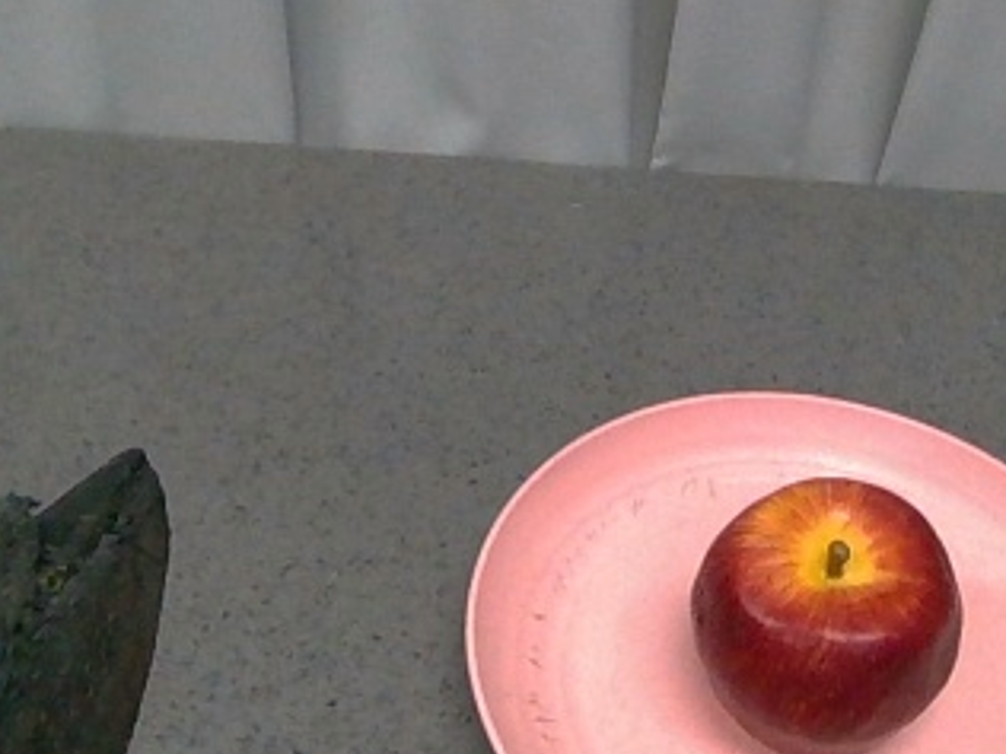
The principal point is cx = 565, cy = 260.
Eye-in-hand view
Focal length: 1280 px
Estimate the offset from the camera to the apple in inches, expressed along x right, y down, z forward.
(3.0, 3.8, 14.5)
